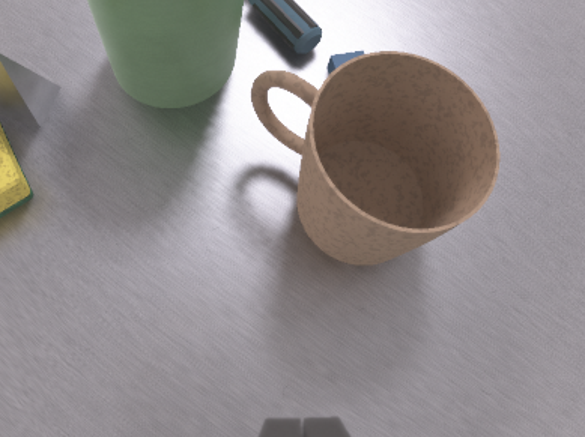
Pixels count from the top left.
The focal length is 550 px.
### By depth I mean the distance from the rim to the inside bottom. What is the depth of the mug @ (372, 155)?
Roughly 0.093 m

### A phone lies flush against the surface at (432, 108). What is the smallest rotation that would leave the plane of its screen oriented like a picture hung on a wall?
Roughly 4 deg

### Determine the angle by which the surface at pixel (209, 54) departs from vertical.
Roughly 2 deg

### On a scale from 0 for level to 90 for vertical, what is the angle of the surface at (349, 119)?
Roughly 85 deg

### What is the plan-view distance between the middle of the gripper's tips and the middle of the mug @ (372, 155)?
Roughly 0.148 m

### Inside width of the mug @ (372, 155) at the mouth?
Roughly 0.096 m

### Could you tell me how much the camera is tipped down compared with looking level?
Roughly 71 deg

